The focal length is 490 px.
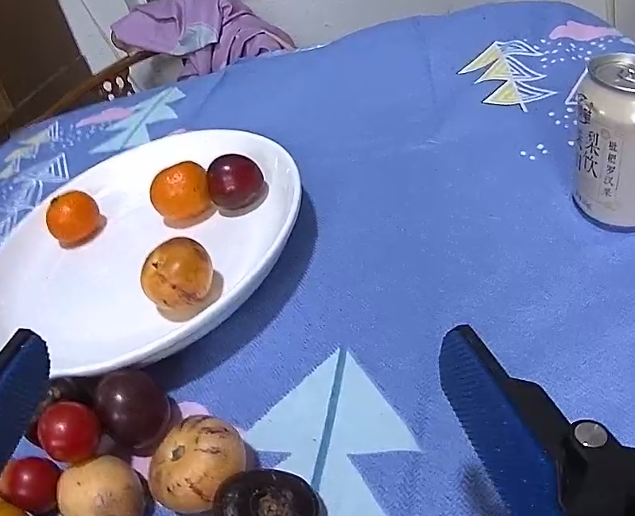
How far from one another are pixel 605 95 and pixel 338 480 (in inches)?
9.20

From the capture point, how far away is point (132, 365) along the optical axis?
235 millimetres

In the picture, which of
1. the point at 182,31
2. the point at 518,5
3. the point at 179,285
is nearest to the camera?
the point at 179,285

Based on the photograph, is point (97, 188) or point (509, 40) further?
point (509, 40)

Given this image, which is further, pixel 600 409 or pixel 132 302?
pixel 132 302

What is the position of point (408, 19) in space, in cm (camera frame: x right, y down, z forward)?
(12.7, -30.3, 57.6)

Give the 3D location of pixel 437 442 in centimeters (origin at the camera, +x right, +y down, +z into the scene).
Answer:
(5.5, 8.3, 20.5)

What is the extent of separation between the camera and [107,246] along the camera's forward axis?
1.187ft

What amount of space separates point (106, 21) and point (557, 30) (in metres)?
1.369

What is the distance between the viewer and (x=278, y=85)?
52.1cm

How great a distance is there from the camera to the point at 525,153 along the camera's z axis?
33.9 cm

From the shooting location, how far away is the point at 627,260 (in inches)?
9.61

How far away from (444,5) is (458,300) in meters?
1.254

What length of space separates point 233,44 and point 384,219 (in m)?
0.860

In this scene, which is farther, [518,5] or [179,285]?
[518,5]

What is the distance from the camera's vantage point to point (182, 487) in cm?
17.9

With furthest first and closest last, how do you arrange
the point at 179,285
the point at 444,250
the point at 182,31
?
the point at 182,31 → the point at 444,250 → the point at 179,285

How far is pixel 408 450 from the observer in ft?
0.671

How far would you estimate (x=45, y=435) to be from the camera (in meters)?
0.190

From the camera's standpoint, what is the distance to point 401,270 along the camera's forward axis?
287 mm

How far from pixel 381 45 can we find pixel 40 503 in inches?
21.82

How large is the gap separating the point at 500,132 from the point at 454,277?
15.7cm

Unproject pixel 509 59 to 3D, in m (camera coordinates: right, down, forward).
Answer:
(0.196, -0.187, 0.430)
